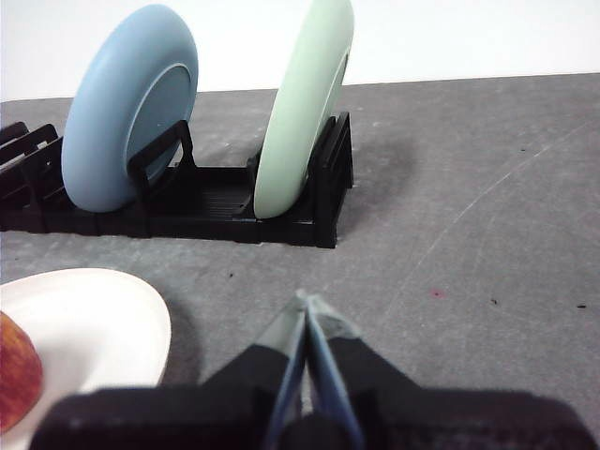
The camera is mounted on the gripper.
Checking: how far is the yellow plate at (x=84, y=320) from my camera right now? About 30.4cm
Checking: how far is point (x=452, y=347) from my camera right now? About 26.1cm
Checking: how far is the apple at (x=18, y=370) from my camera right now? About 23.1cm
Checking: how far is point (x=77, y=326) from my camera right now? About 30.1cm
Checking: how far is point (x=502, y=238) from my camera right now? About 34.3cm
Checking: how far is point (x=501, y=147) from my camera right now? About 47.9cm
